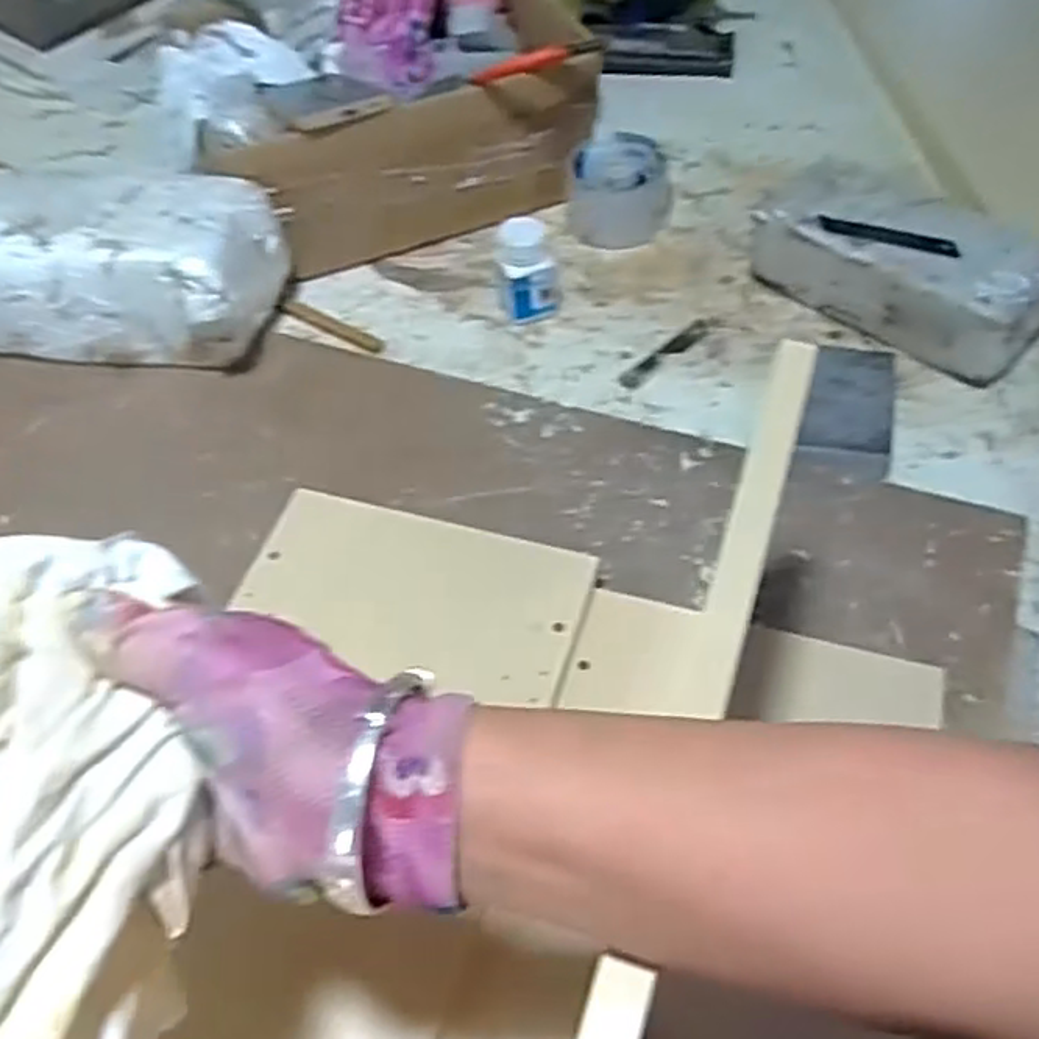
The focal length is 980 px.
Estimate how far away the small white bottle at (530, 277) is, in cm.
74.3
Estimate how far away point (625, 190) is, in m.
0.79
